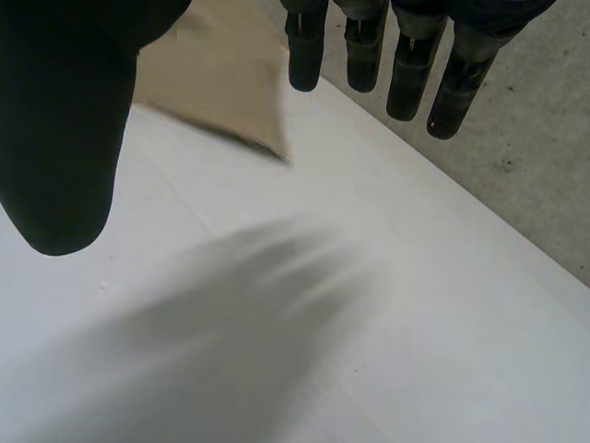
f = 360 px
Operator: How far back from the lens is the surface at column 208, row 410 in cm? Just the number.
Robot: 15.3
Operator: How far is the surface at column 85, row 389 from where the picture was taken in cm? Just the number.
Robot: 13.7
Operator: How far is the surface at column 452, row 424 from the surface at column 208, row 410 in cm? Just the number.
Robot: 14.6
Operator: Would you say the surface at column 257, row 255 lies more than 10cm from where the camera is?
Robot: Yes.
